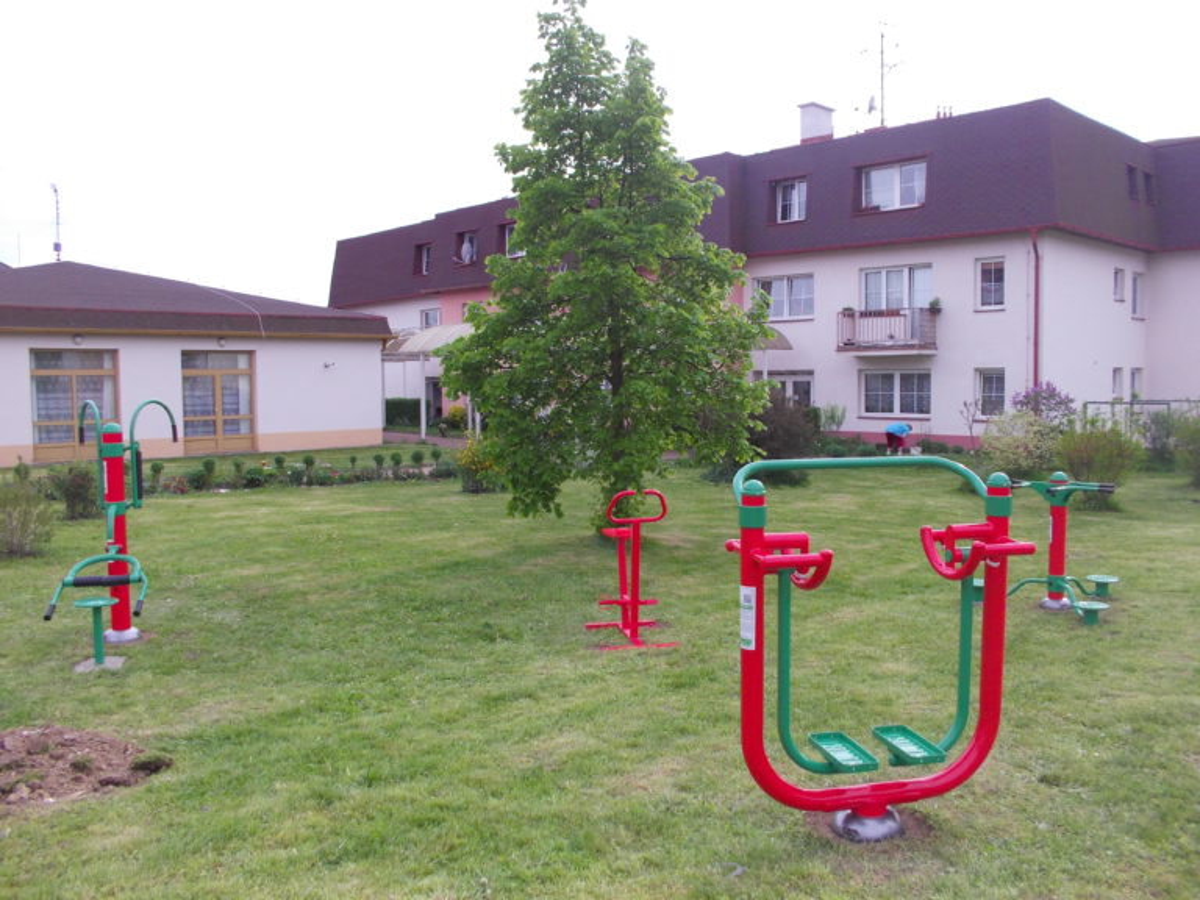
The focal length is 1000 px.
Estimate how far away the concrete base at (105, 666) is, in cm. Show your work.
Opposite edges: (75, 665), (125, 662)
Actual size ≈ 33.9 cm
Size in the image = √((125 - 75)² + (665 - 662)²) = 50 px
Depth = focal length × actual size / size in the image = 1000 × 33.9 / 50 = 678.0 cm
